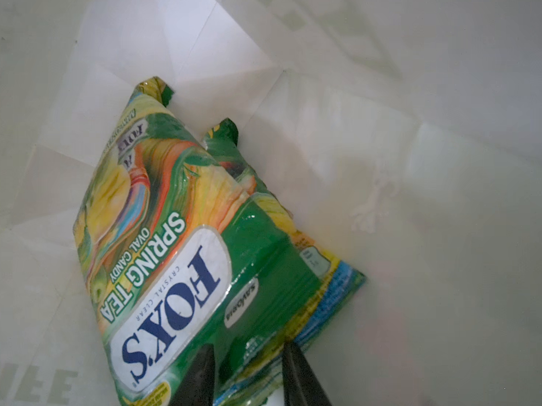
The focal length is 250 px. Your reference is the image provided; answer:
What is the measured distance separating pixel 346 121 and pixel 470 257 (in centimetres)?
8.4

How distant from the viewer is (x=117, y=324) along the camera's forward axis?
0.102 m

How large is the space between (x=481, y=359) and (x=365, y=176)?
0.088 m

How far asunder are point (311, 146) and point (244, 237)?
0.083 meters

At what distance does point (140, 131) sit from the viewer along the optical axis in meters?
0.131

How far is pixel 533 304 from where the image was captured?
10.7 cm

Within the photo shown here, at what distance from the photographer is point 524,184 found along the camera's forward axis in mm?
113

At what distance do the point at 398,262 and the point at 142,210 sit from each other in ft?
0.417

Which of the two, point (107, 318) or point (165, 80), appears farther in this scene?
point (165, 80)

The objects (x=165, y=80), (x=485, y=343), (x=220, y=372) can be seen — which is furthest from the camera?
(x=165, y=80)

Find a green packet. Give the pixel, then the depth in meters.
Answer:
(170, 245), 0.100 meters

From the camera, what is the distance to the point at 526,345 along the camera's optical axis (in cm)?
10.6

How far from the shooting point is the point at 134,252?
107mm

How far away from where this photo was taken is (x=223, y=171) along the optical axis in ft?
0.348

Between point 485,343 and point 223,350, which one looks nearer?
point 223,350

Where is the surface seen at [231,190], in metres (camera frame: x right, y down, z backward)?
(-0.017, -0.004, -0.100)

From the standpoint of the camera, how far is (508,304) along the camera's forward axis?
0.110 meters

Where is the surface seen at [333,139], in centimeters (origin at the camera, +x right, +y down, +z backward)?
(3.4, -3.3, -14.8)
